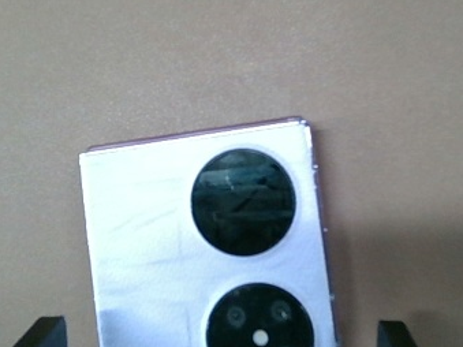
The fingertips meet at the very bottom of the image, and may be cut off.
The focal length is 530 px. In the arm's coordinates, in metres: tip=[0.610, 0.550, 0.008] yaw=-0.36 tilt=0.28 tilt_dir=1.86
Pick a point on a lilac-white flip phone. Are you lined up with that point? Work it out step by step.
Lilac-white flip phone: at (213, 279)
Spot straight below the gripper: (226, 334)
Error right in the image ≈ -0.004 m
Error up in the image ≈ 0.018 m
Image right, in the arm's axes = (cos(yaw), sin(yaw)) = (cos(-0.36), sin(-0.36)) = (0.936, -0.352)
Image up, in the arm's axes = (-sin(yaw), cos(yaw)) = (0.352, 0.936)
Move = error right × image right + error up × image up = -0.004 × (0.936, -0.352) + 0.018 × (0.352, 0.936) = (0.003, 0.018) m
Target = tip + move = (0.610, 0.550) + (0.003, 0.018) = (0.613, 0.568) m
Distance to move = √(0.003² + 0.018²) = 0.018 m
Lined up (within 0.02 m)? 0.018 < 0.02, so yes
